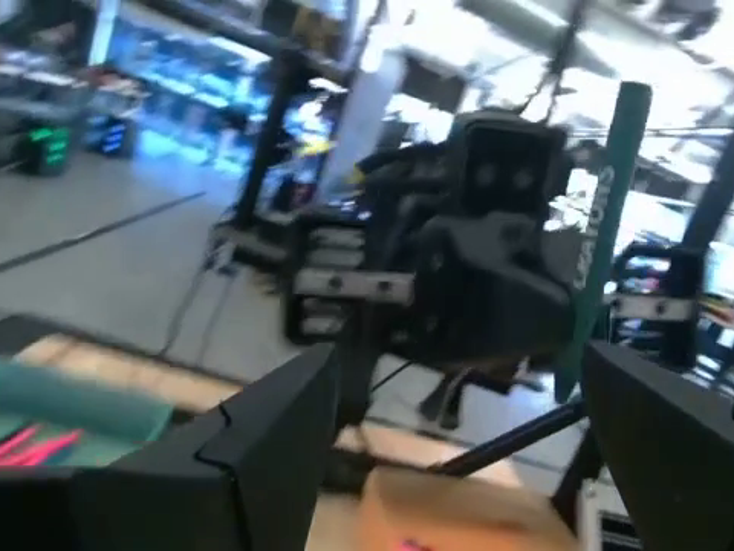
Depth comparison of the surface at (x=38, y=283) and the surface at (x=259, y=458): the farther is the surface at (x=38, y=283).
The z-distance from the camera to the surface at (x=9, y=274) is 9.2 ft.
Looking at the surface at (x=594, y=345) and the surface at (x=121, y=141), what sits nearer the lens is the surface at (x=594, y=345).
As for the surface at (x=632, y=127) and the surface at (x=112, y=103), the farther away is the surface at (x=112, y=103).
